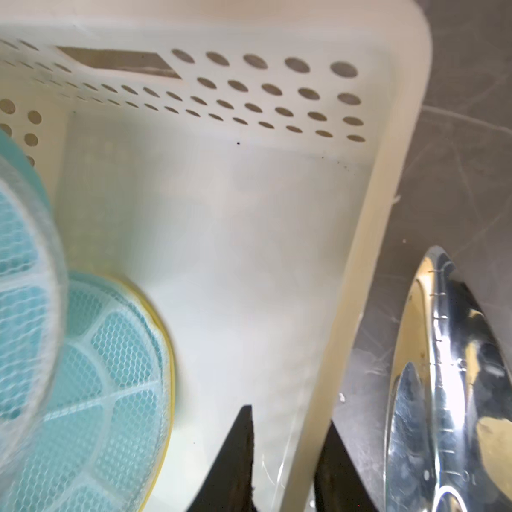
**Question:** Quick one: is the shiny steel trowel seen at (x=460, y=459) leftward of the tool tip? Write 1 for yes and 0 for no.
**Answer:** 0

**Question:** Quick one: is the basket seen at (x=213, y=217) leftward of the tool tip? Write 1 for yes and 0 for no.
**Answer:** 1

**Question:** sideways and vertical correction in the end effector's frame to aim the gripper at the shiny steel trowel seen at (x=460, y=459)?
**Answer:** Right 7.6cm, down 3.7cm

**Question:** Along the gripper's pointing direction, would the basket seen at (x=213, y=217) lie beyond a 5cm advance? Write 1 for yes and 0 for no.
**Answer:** 1

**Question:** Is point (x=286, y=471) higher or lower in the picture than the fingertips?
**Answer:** Lower

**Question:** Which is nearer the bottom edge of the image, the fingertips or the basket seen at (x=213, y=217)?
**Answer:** The fingertips

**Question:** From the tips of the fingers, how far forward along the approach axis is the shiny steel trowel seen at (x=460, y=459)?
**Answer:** Roughly 1.1cm

